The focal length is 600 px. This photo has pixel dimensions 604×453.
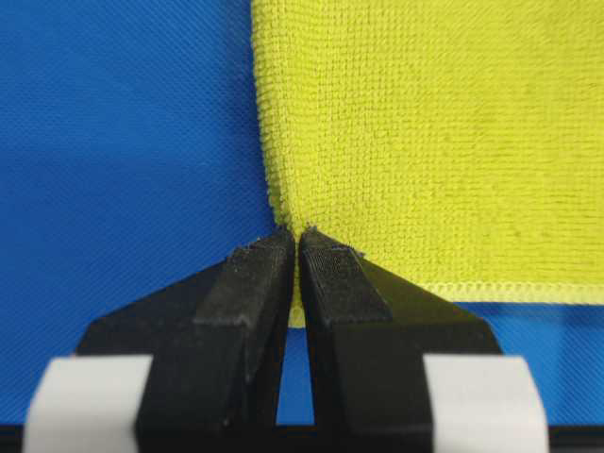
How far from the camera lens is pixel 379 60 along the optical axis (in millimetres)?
159

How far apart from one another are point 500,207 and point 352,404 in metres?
0.100

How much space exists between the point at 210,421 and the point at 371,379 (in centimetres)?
2.2

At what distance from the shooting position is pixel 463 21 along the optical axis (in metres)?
0.159

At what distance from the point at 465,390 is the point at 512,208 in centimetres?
9.7

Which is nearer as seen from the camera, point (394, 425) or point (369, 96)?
point (394, 425)

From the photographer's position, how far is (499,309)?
0.555 ft

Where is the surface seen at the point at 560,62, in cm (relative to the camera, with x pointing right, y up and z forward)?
(7.1, 4.2, 15.9)

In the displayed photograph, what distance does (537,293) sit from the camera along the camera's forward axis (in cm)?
15.6

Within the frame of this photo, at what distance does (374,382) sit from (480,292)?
88 mm

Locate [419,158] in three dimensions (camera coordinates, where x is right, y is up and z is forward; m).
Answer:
(0.034, 0.017, 0.160)

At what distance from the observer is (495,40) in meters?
0.160

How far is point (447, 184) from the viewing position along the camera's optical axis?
0.160m

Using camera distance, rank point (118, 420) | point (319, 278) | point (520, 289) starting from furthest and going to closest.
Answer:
point (520, 289) > point (319, 278) > point (118, 420)

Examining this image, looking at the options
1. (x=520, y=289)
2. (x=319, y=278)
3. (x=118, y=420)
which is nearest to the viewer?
(x=118, y=420)

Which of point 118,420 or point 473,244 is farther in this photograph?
point 473,244

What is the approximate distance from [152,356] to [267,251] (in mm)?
55

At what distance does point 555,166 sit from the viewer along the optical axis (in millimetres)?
159

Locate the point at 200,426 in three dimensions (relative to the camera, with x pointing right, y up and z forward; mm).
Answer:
(-11, -24, 71)

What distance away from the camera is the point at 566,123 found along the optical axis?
0.159 metres

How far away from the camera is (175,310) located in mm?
96

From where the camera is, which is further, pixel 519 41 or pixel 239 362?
pixel 519 41

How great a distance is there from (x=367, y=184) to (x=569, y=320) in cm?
7.1
